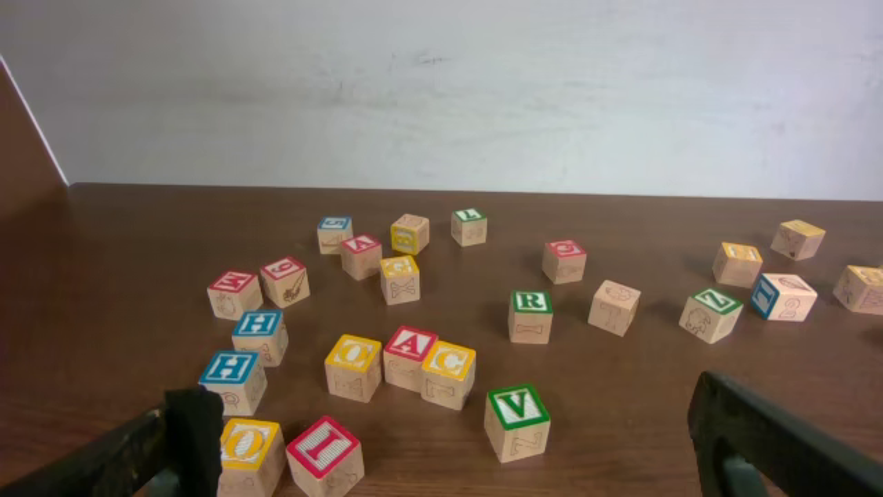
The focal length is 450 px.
Left or right of the gripper: the green-faced cube at pixel (712, 309)?
[A] right
[B] left
[A]
How far to the left or right of where the gripper is pointing is the plain cube at pixel (614, 303)?
[A] left by 5.5 in
[B] right by 5.5 in
[B]
What is the projected distance from the fingertips to the plain cube at pixel (614, 303) along the approach direction?
[A] 9.2 in
[B] 13.0 in
[A]
How much farther forward along the gripper's pointing direction is the green-faced cube at pixel (712, 309) than the fingertips?
[A] 13.4 in
[B] 9.0 in
[B]
